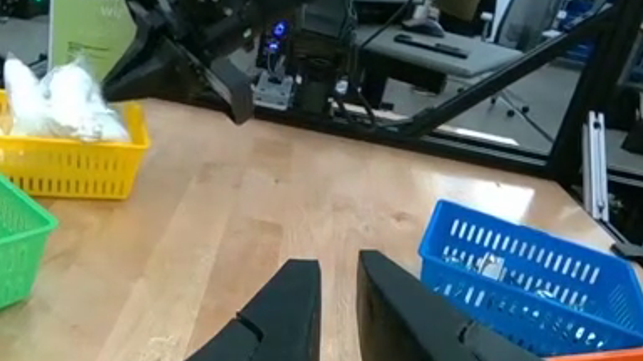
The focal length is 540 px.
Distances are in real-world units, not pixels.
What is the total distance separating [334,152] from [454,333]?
0.618 m

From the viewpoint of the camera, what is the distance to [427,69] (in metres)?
1.121

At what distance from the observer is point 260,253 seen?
44.0 cm

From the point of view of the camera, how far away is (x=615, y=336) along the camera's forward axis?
1.149ft

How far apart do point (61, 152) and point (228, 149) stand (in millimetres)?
230

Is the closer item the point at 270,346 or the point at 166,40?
the point at 270,346

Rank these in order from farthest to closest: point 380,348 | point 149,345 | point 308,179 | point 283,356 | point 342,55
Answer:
point 342,55 > point 308,179 > point 149,345 > point 380,348 > point 283,356

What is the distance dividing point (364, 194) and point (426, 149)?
209mm

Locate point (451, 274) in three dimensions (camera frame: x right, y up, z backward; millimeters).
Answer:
(87, -64, -376)

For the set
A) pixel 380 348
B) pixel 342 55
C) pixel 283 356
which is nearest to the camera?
pixel 283 356

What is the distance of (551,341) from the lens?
1.214 ft

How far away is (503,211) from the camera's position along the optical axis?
64.6cm

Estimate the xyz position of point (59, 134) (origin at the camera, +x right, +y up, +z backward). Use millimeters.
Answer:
(-210, 37, -420)

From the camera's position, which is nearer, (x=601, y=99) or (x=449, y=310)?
(x=449, y=310)

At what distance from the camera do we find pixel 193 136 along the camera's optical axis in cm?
62.9

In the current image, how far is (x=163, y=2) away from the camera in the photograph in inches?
19.35

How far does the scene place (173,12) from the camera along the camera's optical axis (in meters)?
0.452

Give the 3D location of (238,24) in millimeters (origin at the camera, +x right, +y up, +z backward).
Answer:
(-73, 136, -465)

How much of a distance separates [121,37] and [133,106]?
5.86 inches

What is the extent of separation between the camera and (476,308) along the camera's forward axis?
1.255 feet

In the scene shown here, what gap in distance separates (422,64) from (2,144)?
874mm

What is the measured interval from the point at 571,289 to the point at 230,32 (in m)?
0.356

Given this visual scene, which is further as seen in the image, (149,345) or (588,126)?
(588,126)
